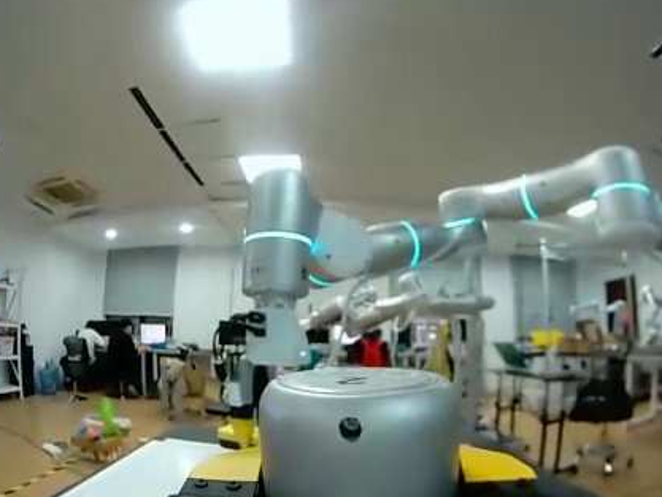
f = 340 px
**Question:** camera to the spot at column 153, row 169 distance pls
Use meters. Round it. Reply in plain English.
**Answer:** The spot at column 153, row 169 sits 3.11 meters from the camera.

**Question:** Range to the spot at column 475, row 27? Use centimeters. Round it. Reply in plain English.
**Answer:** The distance between the lens and the spot at column 475, row 27 is 153 centimeters.

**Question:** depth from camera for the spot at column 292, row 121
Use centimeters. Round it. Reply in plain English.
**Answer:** The camera is separated from the spot at column 292, row 121 by 261 centimeters.

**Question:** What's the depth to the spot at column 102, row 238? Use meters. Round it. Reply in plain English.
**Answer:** Measured from the camera, the spot at column 102, row 238 is 4.66 meters away.

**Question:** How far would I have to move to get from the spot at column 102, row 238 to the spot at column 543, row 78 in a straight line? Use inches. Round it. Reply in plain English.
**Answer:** The Euclidean distance from the spot at column 102, row 238 to the spot at column 543, row 78 measures 237 inches.

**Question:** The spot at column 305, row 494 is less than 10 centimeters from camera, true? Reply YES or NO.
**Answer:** YES

